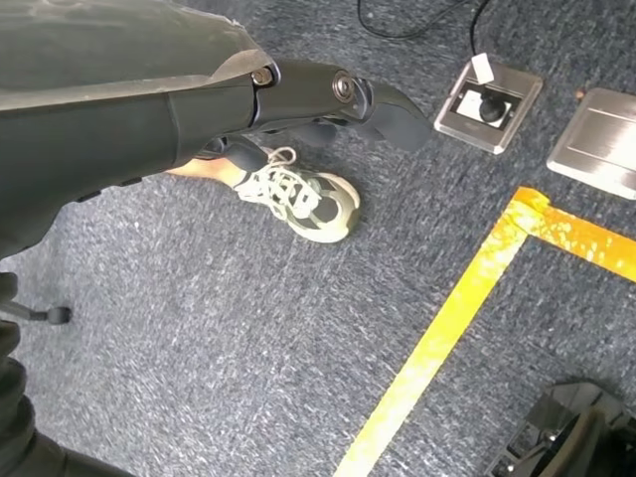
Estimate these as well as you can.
which one is more distant point (176, 257) or point (467, 222)
Answer in a sentence.
Out of point (176, 257) and point (467, 222), the one further from the camera is point (176, 257).
Tell me how far into the scene point (401, 344) sits, measured from the camera. Report lengths in inches. Tell me briefly.
The picture puts point (401, 344) at a depth of 26.4 inches.
distance camera point (424, 316)
Report lengths in inches. Tell me briefly.
The camera is separated from point (424, 316) by 25.9 inches.
If you stretched a string from point (107, 245) straight to point (606, 82), how long would it be in inches? Tell me briefly.
The 3D distance between point (107, 245) and point (606, 82) comes to 42.8 inches.
Need depth of point (107, 245) from the camera. Report lengths in inches. Tell me briefly.
The camera sees point (107, 245) at a depth of 43.1 inches.
Need depth of point (94, 268) from the camera. Report lengths in inches. Tell me briefly.
Point (94, 268) has a depth from the camera of 43.7 inches.
